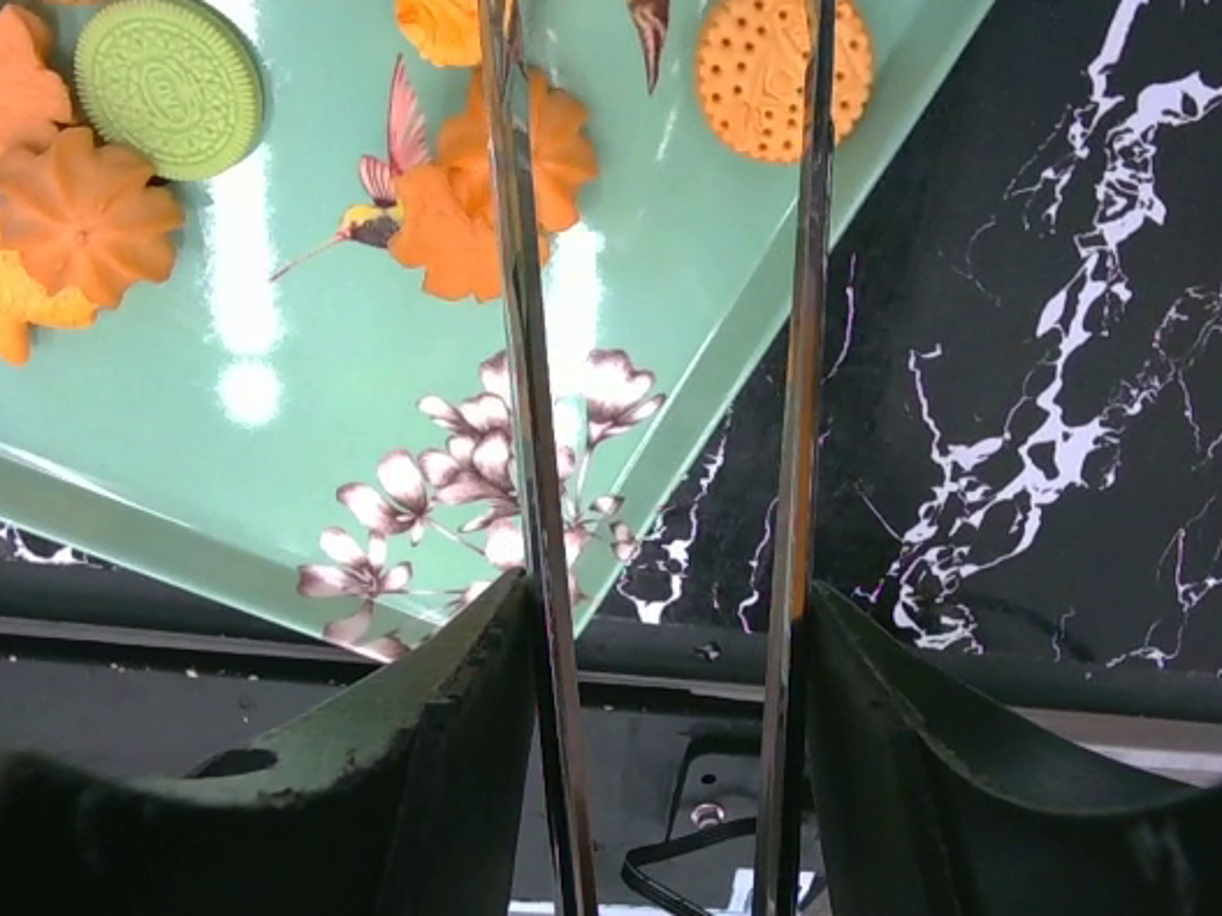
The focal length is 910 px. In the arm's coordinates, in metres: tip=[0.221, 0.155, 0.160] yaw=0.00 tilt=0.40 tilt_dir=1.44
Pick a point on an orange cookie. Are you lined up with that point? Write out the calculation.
Orange cookie: at (754, 31)
Spot straight below the gripper: (646, 325)
Gap right in the picture ≈ 0.029 m
Gap up in the picture ≈ 0.083 m
Picture right, in the arm's axes = (cos(yaw), sin(yaw)) = (cos(0.00), sin(0.00)) = (1.000, 0.000)
Picture up, in the arm's axes = (-sin(yaw), cos(yaw)) = (0.000, 1.000)
Move = gap right × picture right + gap up × picture up = 0.029 × (1.000, 0.000) + 0.083 × (0.000, 1.000) = (0.029, 0.083) m
Goal = tip + move = (0.221, 0.155) + (0.029, 0.083) = (0.250, 0.238) m
Distance to move = √(0.029² + 0.083²) = 0.088 m
Lined up (within 0.02 m)? 0.088 ≥ 0.02, so no
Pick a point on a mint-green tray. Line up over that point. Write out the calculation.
Mint-green tray: at (184, 439)
Spot straight below the gripper: (646, 325)
Gap right in the picture ≈ -0.149 m
Gap up in the picture ≈ -0.033 m
Picture right, in the arm's axes = (cos(yaw), sin(yaw)) = (cos(0.00), sin(0.00)) = (1.000, 0.000)
Picture up, in the arm's axes = (-sin(yaw), cos(yaw)) = (0.000, 1.000)
Move = gap right × picture right + gap up × picture up = -0.149 × (1.000, 0.000) + (-0.033) × (0.000, 1.000) = (-0.149, -0.033) m
Goal = tip + move = (0.221, 0.155) + (-0.149, -0.033) = (0.072, 0.122) m
Distance to move = √((-0.149)² + (-0.033)²) = 0.153 m
Lined up already (within 0.02 m)? 0.153 ≥ 0.02, so no
